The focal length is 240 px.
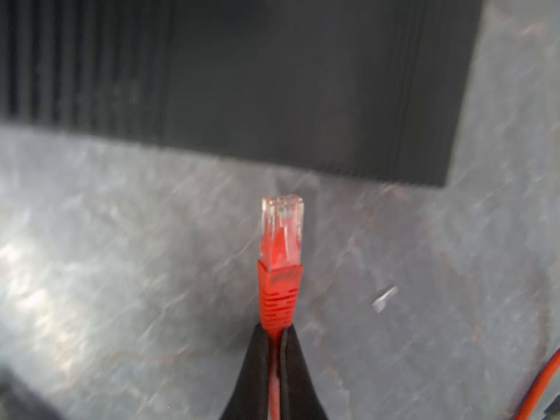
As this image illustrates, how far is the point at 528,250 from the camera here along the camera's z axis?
164mm

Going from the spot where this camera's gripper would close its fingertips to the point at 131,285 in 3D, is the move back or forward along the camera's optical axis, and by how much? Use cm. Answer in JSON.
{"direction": "back", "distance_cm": 1.9}

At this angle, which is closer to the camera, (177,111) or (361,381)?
(177,111)

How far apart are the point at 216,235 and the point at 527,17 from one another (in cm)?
18.6

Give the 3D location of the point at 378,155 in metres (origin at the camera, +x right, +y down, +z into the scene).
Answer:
(0.043, -0.022, 0.104)

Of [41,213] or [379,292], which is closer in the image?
[41,213]

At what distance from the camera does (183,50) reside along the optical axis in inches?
2.74

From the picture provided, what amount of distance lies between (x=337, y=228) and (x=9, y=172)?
0.351 feet

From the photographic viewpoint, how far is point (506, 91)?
12.8 cm

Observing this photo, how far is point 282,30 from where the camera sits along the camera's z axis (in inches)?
3.13

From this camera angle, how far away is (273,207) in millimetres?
70

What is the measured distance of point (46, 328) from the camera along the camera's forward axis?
0.070 meters

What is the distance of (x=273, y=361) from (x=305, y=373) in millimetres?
12

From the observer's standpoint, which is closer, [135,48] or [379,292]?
[135,48]

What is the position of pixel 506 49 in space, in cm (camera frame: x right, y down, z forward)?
(11.5, -7.7, 12.2)

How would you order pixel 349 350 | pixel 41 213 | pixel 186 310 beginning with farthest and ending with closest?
pixel 349 350 > pixel 186 310 > pixel 41 213

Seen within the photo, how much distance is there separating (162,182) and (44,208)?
32 millimetres

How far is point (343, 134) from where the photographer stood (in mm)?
96

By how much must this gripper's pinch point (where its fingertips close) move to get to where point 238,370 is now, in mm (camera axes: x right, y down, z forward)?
(-12, 14, 2)

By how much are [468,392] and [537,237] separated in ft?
0.354

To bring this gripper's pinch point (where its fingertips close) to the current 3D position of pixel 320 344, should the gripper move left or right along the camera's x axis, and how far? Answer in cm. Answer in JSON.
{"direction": "right", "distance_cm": 2.3}

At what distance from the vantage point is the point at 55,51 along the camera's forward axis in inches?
2.30

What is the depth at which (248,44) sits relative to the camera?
7.6cm

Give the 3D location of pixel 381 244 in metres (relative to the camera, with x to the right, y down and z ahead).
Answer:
(0.048, 0.015, 0.114)

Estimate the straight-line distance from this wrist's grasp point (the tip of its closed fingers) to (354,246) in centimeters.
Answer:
5.1

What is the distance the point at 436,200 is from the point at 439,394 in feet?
0.392

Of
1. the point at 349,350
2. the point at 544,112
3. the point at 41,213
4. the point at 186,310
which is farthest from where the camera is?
the point at 544,112
